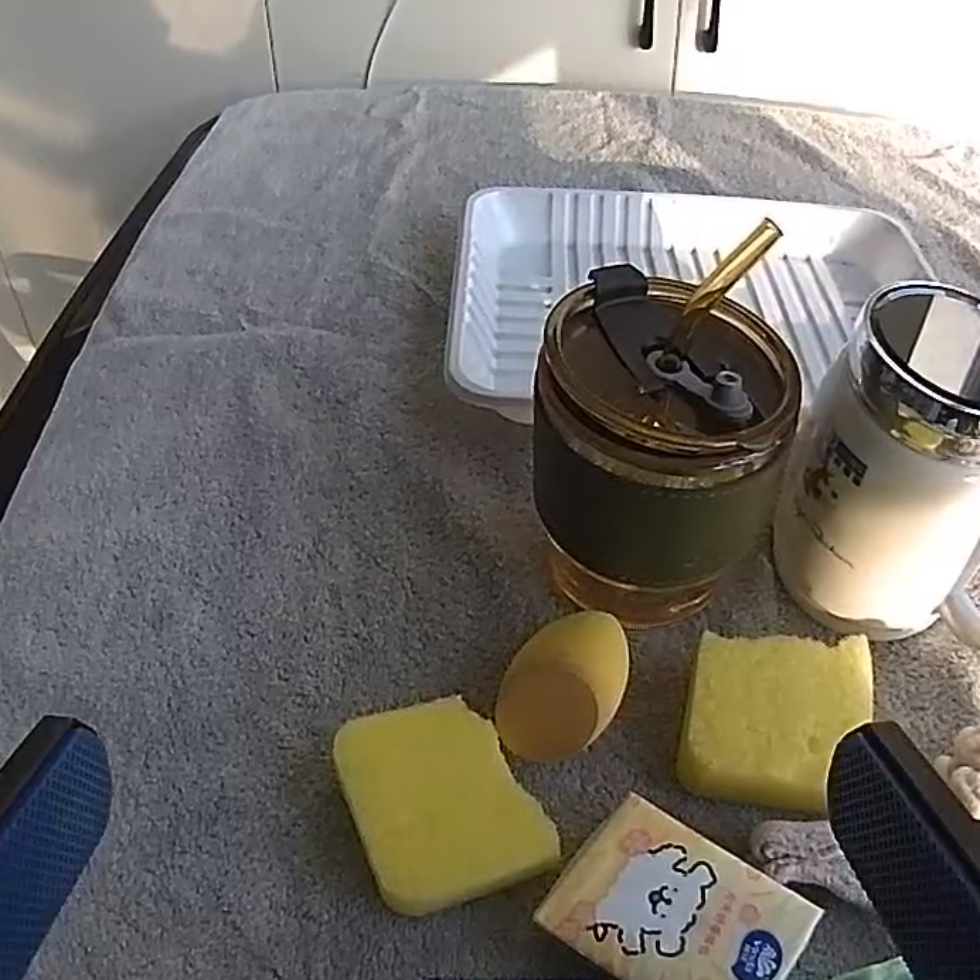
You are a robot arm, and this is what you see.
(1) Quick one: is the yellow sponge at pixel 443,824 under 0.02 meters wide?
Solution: no
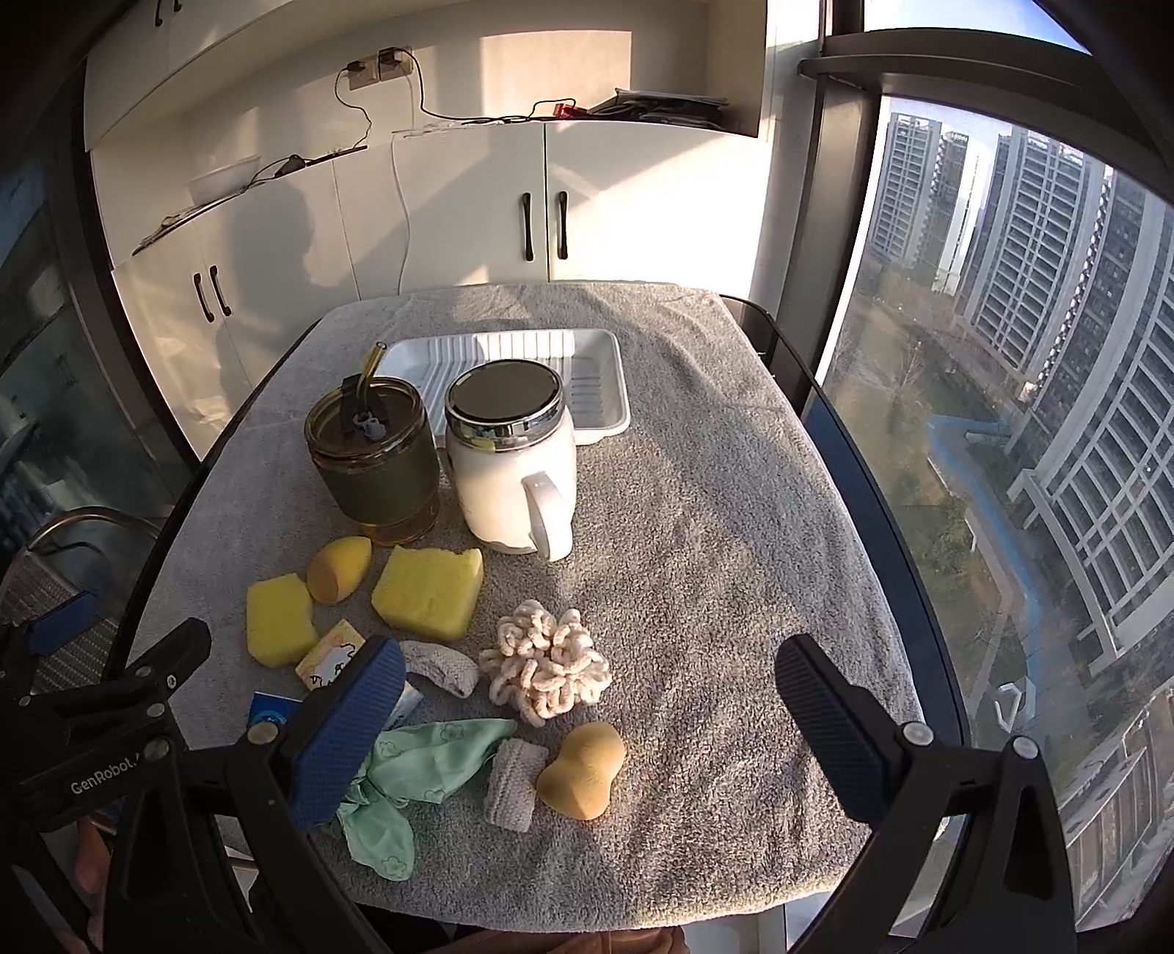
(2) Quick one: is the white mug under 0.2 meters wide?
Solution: yes
